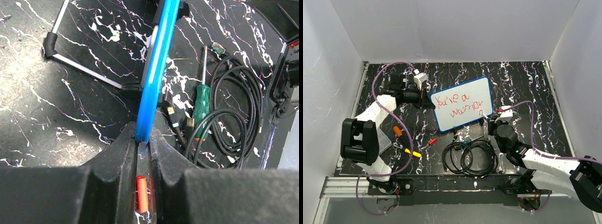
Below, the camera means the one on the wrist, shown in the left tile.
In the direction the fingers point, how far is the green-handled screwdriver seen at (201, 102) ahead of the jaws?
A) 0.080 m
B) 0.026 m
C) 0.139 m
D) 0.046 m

C) 0.139 m

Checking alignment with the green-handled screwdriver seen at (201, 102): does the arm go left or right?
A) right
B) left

A) right

